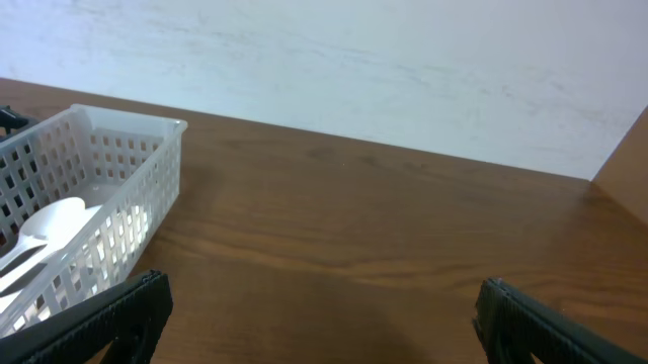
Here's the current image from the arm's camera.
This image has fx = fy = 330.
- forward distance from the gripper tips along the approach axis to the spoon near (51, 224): 18.6 cm.
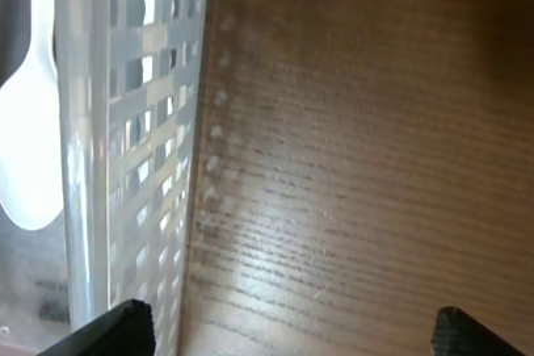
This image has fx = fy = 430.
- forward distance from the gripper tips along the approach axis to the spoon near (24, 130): 9.0 cm.
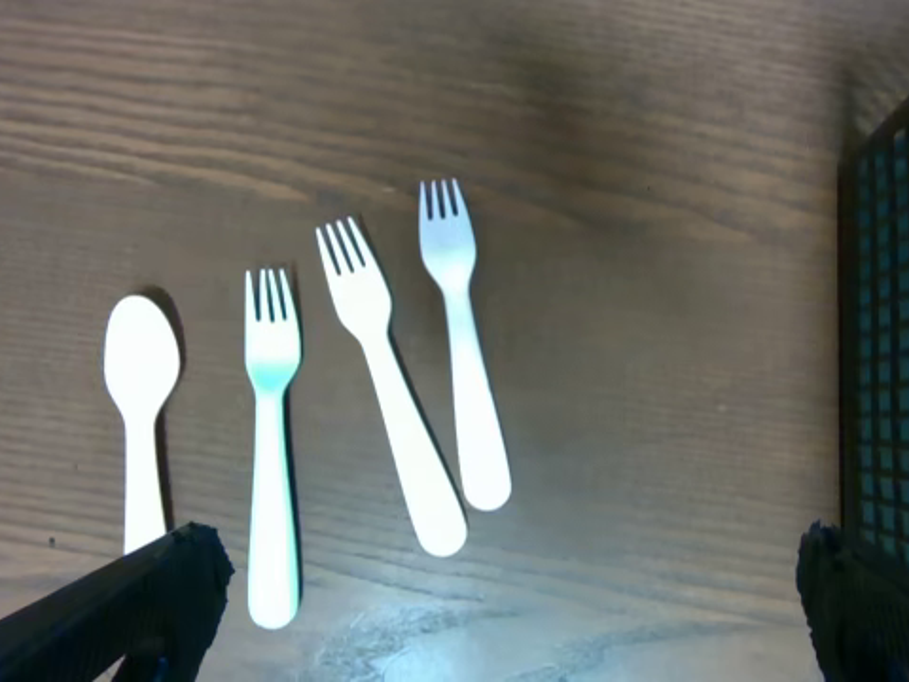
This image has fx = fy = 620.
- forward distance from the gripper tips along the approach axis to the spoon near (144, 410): 16.7 cm.
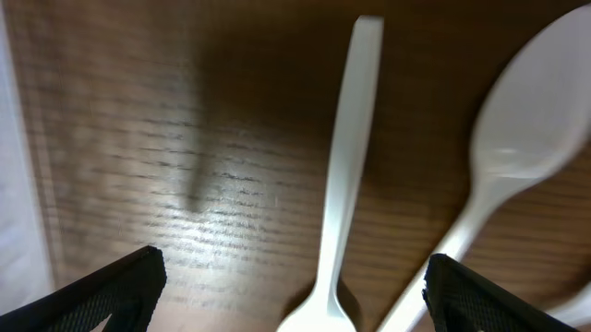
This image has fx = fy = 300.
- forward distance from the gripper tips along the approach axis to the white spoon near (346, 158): 2.6 cm.
